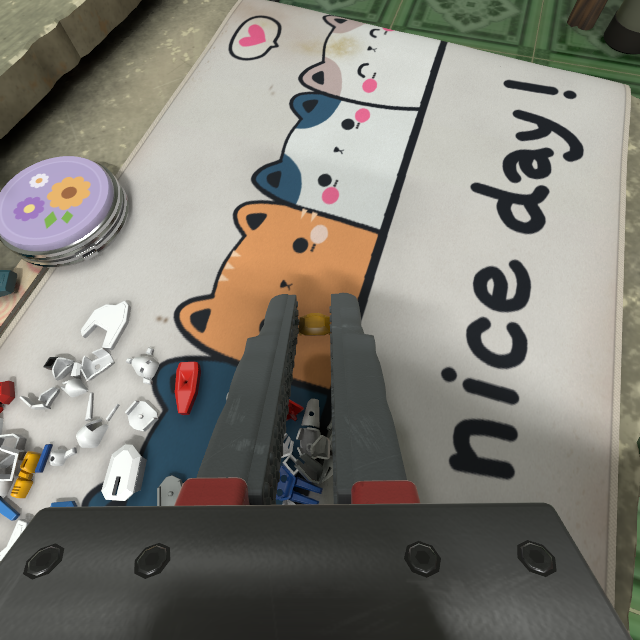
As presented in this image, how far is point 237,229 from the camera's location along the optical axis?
0.23 metres

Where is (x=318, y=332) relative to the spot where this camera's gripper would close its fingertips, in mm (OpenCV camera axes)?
(2, 9, -1)

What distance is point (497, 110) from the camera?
26.4 cm

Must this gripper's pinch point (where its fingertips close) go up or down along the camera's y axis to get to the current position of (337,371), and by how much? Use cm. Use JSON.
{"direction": "down", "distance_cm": 1.9}

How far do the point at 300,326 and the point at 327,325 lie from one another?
0.01 m

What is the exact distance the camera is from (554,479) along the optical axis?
0.17 metres

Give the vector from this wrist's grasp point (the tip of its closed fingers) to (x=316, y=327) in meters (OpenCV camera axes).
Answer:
(0.001, 0.007, -0.001)

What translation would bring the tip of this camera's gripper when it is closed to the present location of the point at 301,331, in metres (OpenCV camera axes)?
(-0.006, 0.009, 0.000)

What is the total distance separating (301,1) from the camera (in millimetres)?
887

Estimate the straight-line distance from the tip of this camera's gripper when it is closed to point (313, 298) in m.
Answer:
0.04

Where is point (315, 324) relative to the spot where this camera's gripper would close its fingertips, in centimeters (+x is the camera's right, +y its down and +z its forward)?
(0.0, 0.6, -0.1)

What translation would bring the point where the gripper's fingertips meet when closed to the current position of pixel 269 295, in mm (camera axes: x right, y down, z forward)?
(-25, -10, 44)

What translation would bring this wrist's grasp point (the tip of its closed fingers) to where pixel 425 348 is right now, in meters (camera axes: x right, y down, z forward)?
(0.056, 0.018, 0.029)

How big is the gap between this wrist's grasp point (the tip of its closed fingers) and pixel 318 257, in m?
0.06

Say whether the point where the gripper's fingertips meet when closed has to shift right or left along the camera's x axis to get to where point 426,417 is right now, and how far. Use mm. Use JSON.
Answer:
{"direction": "right", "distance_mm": 53}

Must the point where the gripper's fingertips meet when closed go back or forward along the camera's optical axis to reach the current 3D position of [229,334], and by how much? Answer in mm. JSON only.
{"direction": "forward", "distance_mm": 35}

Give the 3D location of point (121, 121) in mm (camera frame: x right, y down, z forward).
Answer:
(-142, -142, 276)

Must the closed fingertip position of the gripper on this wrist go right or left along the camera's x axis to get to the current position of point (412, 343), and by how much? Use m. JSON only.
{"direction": "right", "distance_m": 0.050}
